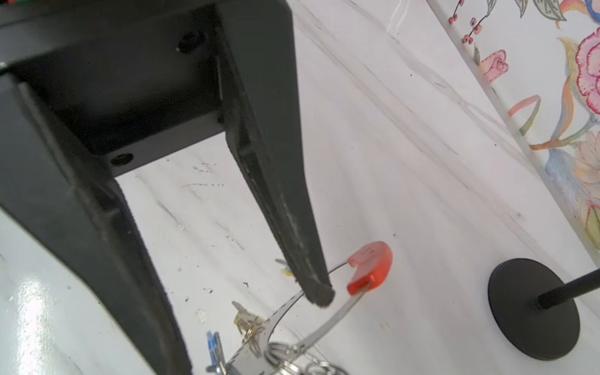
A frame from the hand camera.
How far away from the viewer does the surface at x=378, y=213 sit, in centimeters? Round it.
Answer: 48 cm from the camera.
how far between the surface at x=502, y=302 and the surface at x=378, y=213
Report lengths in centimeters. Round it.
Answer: Just about 18 cm.
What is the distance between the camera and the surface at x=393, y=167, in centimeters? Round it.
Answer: 52 cm from the camera.
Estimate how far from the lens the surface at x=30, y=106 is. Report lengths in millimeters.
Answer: Maybe 83 mm.
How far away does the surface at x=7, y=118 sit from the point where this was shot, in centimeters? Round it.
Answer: Approximately 8 cm.
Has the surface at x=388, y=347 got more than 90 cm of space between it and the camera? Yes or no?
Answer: no
